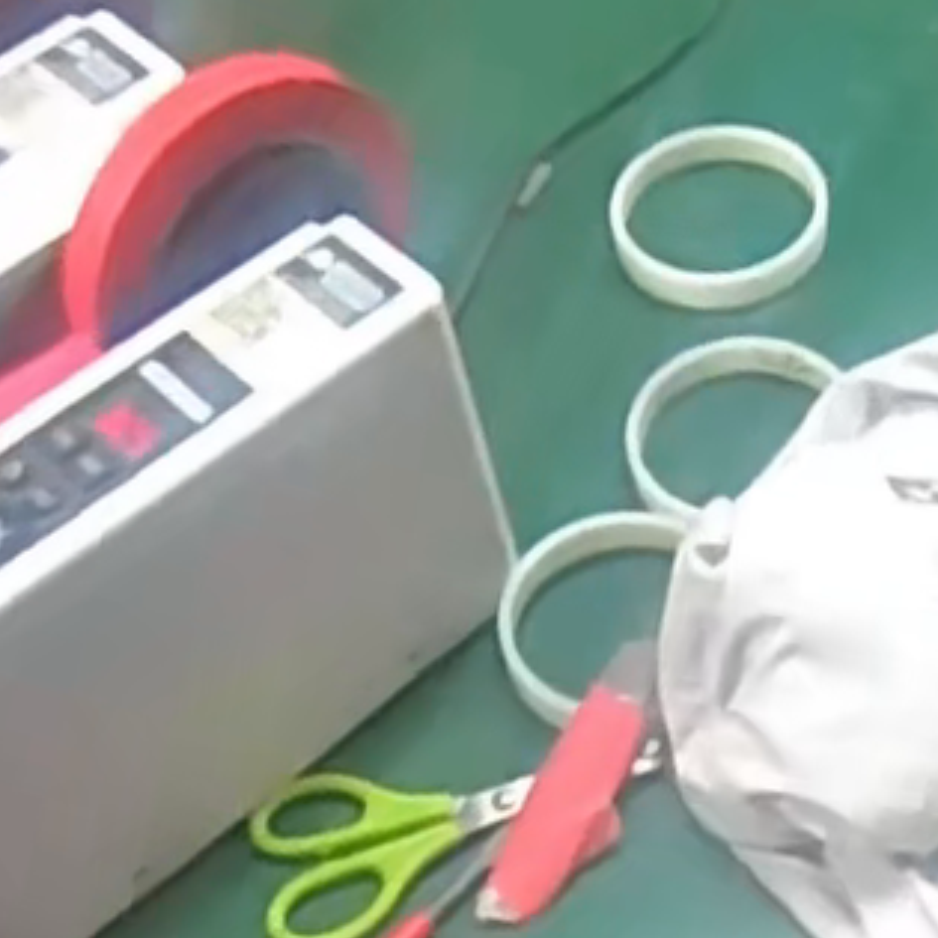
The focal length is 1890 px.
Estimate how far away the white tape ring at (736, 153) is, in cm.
73.6
